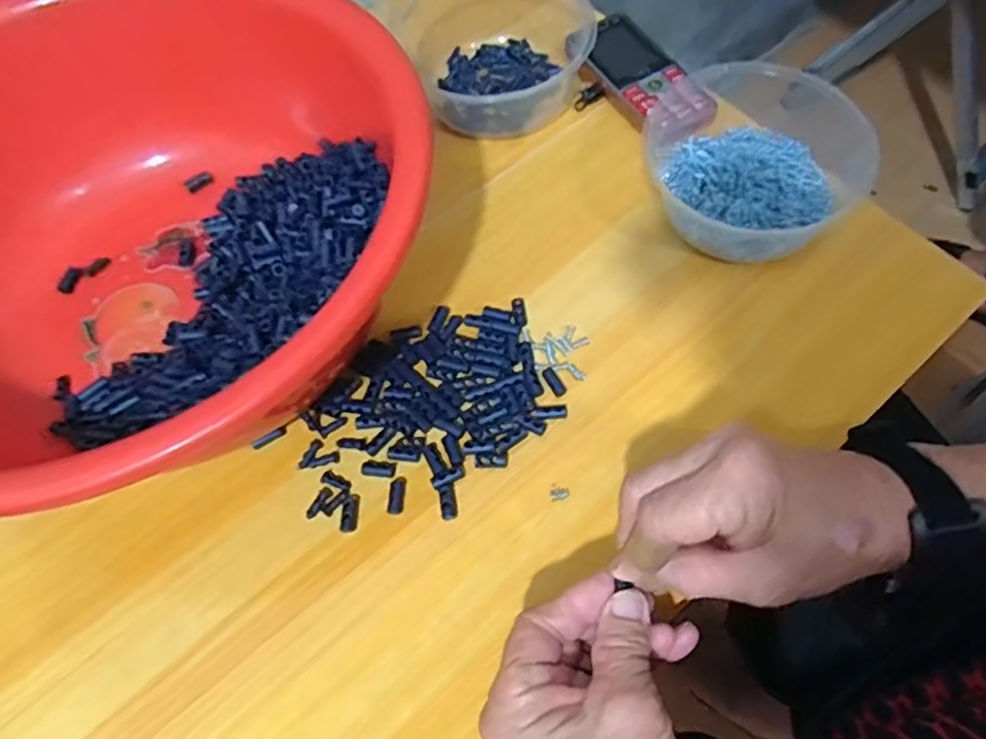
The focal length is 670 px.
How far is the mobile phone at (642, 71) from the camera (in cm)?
50.9
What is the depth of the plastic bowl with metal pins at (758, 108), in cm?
44.8
